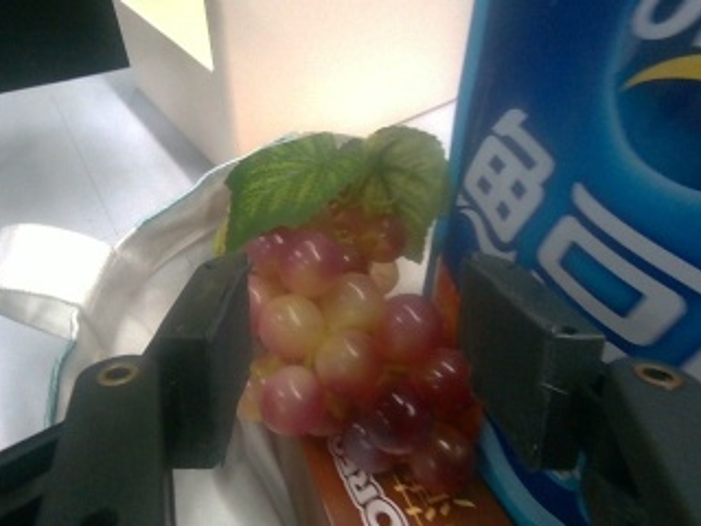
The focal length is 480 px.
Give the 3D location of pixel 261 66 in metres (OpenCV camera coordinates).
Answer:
(-0.056, -0.124, 0.296)

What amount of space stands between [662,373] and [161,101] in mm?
426

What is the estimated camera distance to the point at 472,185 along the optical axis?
6.11 inches

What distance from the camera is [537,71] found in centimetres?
13.1

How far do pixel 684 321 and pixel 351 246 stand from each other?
10.4 cm

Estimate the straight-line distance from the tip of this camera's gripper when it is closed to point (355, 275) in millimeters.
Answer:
42

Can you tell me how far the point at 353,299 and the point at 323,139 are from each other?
2.66 inches

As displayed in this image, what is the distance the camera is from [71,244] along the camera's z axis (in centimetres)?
13.9

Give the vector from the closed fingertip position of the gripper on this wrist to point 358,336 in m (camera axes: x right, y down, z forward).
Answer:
(0.003, 0.014, 0.030)

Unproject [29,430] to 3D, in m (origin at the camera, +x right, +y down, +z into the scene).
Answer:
(-0.161, 0.084, 0.224)

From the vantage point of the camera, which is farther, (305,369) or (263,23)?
(263,23)

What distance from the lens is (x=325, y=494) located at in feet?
0.478

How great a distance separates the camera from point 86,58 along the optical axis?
468 millimetres

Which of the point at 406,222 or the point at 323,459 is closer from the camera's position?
the point at 323,459

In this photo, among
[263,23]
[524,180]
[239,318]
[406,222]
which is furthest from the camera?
[263,23]

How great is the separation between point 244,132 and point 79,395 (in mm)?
283

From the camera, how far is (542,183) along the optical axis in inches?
5.03

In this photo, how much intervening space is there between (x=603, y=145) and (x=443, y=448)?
0.091m

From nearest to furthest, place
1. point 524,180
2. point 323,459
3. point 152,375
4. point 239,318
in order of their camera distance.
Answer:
point 152,375, point 239,318, point 524,180, point 323,459

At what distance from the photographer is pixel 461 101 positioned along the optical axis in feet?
0.542

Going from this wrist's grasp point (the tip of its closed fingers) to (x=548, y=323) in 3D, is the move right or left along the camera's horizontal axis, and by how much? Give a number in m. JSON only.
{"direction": "right", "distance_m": 0.031}

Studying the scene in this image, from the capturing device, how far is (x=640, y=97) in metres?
0.101

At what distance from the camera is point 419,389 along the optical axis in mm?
139

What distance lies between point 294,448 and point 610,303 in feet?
0.357

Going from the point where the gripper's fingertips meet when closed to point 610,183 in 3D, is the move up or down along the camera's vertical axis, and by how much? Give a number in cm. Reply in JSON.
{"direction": "up", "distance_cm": 2.6}

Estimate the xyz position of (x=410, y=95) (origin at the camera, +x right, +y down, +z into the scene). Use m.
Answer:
(0.051, -0.144, 0.415)
